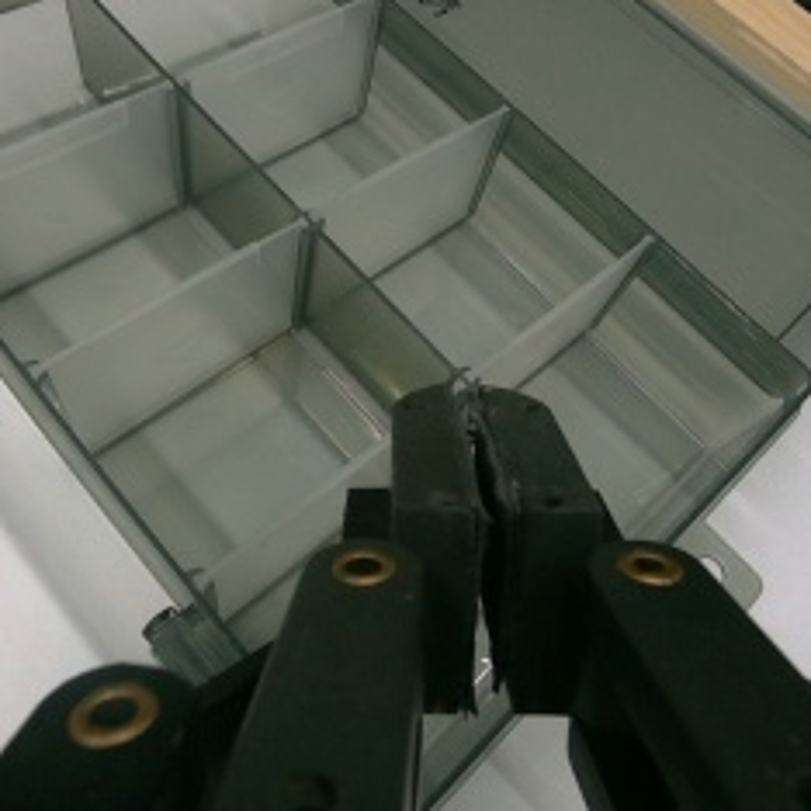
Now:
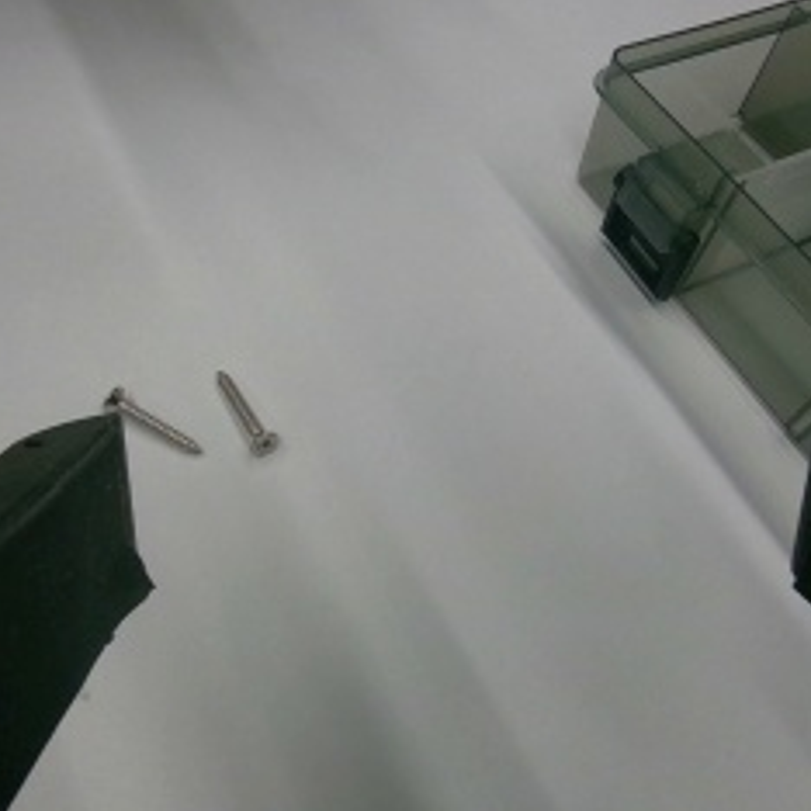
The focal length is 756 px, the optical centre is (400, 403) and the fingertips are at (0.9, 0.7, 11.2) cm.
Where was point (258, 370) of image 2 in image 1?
out of view
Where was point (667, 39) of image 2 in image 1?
out of view
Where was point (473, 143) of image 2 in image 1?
out of view
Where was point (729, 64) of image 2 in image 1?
[9, 37]
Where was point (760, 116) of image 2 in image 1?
[104, 86]
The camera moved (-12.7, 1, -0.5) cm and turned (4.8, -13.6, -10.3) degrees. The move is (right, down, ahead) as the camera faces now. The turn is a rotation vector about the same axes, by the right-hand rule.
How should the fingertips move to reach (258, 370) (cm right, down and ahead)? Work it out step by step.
In image 1: out of view, so can't triangulate
Depth by eye ≈ 18.3 cm
Right of the camera = (x - centre x) · depth / focal length = (258 - 400) · 18.3 / 756 = -3.4 cm
Down from the camera = (y - centre y) · depth / focal length = (370 - 403) · 18.3 / 756 = -0.8 cm
Offset = (right, down, depth) - fingertips = (-3.4, -0.8, 18.3) - (0.9, 0.7, 11.2) = (-4.3, -1.5, 7.1) cm
Is that point where the fingertips would close? no
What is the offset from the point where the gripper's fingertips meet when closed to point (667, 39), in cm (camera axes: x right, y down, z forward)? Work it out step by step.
In image 1: out of view, so can't triangulate
Depth by eye ≈ 19.4 cm
Right of the camera = (x - centre x) · depth / focal length = (667 - 400) · 19.4 / 756 = 6.9 cm
Down from the camera = (y - centre y) · depth / focal length = (39 - 403) · 19.4 / 756 = -9.3 cm
Offset = (right, down, depth) - fingertips = (6.9, -9.3, 19.4) - (0.9, 0.7, 11.2) = (6.0, -10.0, 8.2) cm
Is that point where the fingertips would close? no
